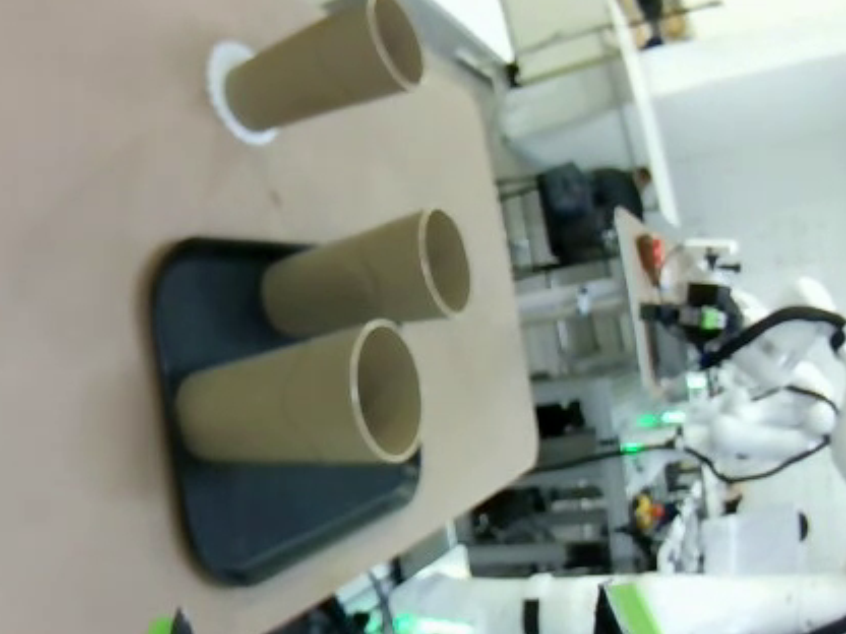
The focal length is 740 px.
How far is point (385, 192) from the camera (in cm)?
82.9
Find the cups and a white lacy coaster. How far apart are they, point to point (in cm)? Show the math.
Cups: pixel (297, 403), depth ≈ 43.6 cm
White lacy coaster: pixel (220, 66), depth ≈ 61.0 cm
Difference across the image ≈ 29.0 cm
Depth difference = 61.0 - 43.6 = 17.4 cm
Total distance = sqrt(difference across the image^2 + depth difference^2) = sqrt(29.0^2 + 17.4^2) = 33.8 cm
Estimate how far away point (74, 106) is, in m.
0.468
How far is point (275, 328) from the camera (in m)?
0.619
